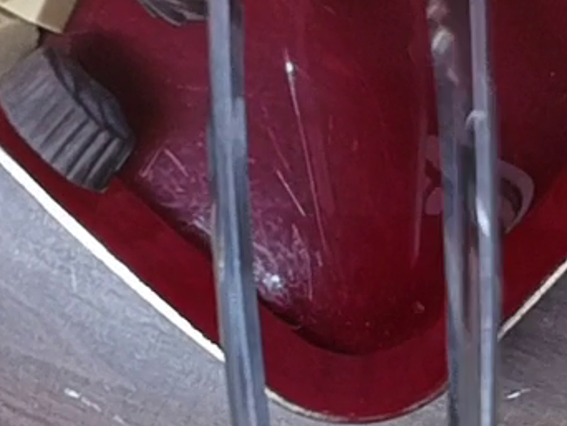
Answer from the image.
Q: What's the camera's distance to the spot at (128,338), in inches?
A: Approx. 5.8 inches.
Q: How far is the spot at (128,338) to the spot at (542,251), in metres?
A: Approx. 0.108 metres.
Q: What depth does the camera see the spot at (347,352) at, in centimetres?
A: Approx. 13.7 centimetres.
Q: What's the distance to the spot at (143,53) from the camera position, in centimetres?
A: Approx. 13.0 centimetres.
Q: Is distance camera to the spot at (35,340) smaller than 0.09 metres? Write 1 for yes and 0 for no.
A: 0
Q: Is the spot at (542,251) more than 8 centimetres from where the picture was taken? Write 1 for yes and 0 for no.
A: 1
